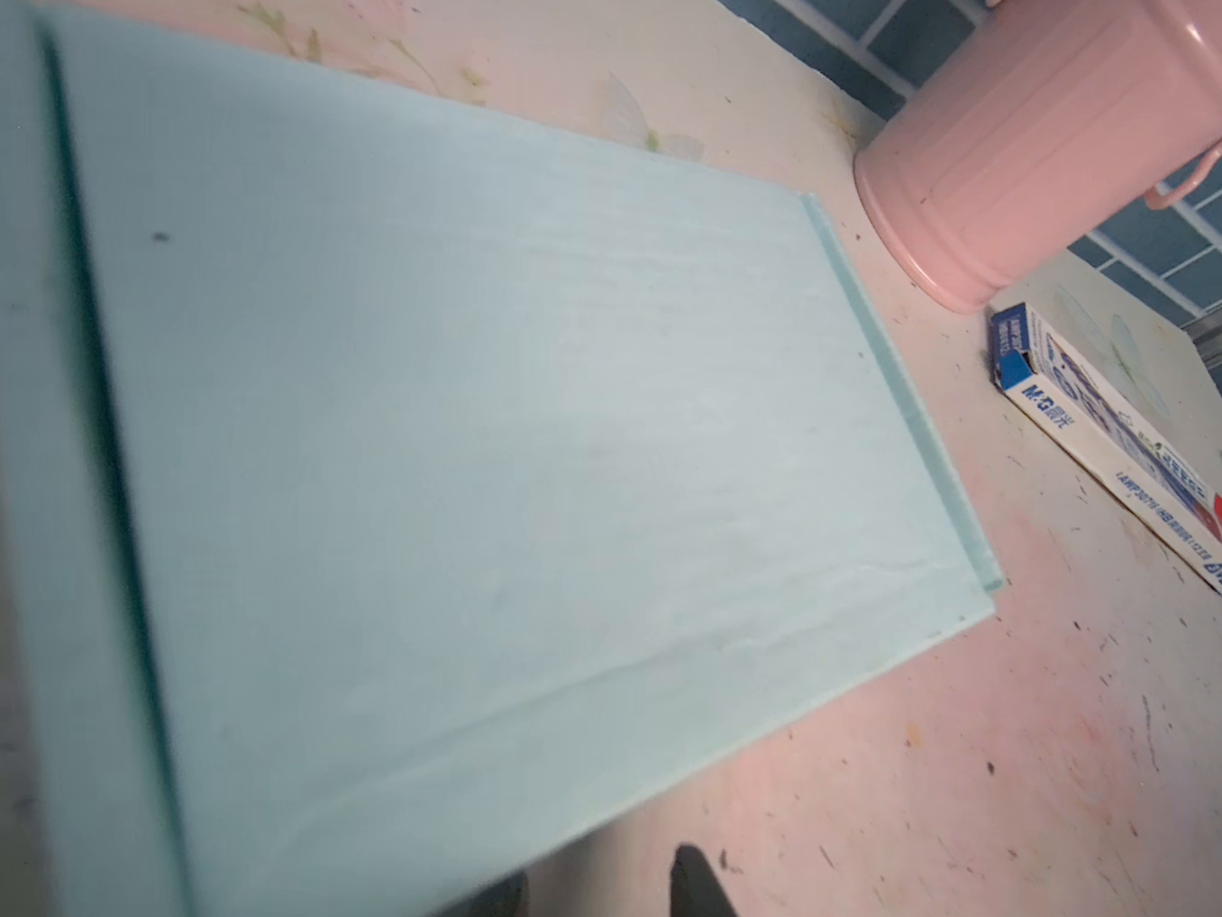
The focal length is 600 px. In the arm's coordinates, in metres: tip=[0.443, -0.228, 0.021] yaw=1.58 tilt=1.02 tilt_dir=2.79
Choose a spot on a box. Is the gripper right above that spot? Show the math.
Box: pixel (1063, 395)
Going straight down, the gripper lands at: (548, 875)
Offset right in the image ≈ 0.237 m
Offset up in the image ≈ 0.170 m
Image right, in the arm's axes = (cos(yaw), sin(yaw)) = (cos(1.58), sin(1.58)) = (-0.009, 1.000)
Image up, in the arm's axes = (-sin(yaw), cos(yaw)) = (-1.000, -0.009)
Move = offset right × image right + offset up × image up = 0.237 × (-0.009, 1.000) + 0.170 × (-1.000, -0.009) = (-0.172, 0.235) m
Target = tip + move = (0.443, -0.228) + (-0.172, 0.235) = (0.271, 0.007) m
Length of the move = √((-0.172)² + 0.235²) = 0.291 m
Lined up (within 0.02 m)? 0.291 ≥ 0.02, so no
